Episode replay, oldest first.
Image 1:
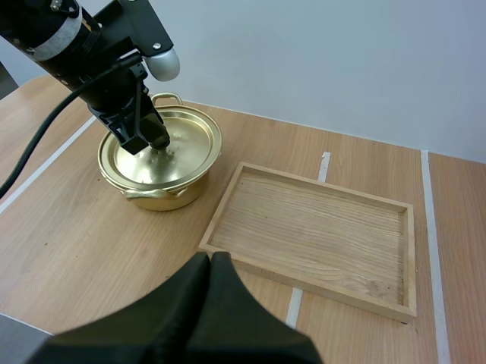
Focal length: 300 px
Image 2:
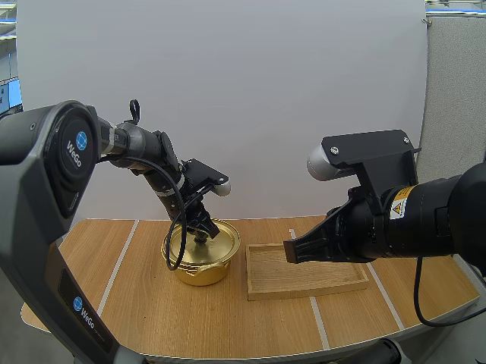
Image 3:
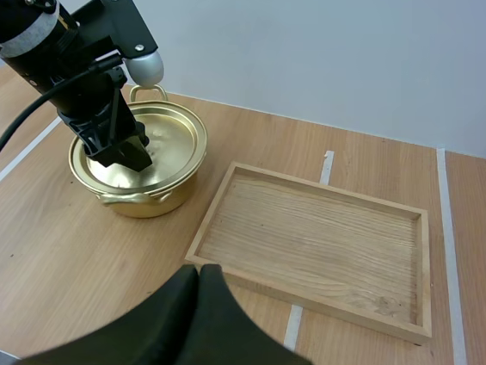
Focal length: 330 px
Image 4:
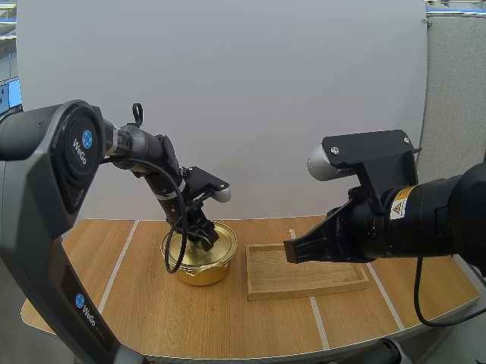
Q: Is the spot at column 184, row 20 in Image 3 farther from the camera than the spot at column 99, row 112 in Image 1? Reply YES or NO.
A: YES
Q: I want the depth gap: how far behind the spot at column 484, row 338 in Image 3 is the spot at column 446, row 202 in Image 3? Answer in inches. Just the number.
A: 4.5
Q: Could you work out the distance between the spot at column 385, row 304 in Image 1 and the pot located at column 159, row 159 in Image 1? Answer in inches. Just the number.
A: 13.0
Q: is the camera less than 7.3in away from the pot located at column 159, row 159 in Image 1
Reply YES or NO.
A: NO
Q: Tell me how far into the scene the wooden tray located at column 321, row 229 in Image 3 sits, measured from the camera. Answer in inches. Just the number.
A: 16.4
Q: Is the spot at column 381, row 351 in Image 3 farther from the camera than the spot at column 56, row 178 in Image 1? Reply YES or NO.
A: NO
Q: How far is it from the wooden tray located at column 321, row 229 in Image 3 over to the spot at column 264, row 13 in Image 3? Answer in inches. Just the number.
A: 11.7
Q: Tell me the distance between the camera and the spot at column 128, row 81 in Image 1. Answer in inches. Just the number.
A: 11.4
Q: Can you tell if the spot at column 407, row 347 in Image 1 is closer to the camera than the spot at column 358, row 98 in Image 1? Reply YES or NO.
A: YES
